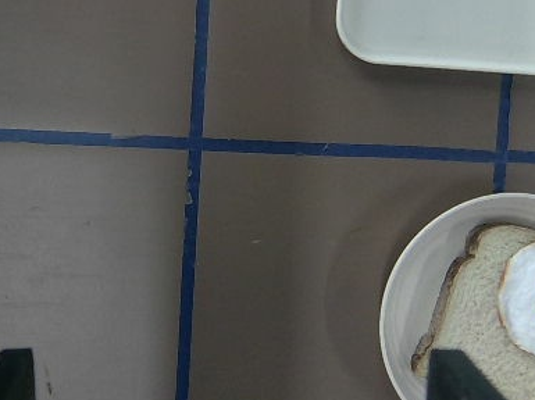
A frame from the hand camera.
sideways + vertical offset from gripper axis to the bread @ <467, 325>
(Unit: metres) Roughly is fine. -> right 0.21 metres / down 0.12 metres
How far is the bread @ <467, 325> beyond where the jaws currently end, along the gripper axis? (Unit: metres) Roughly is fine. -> 0.32 metres
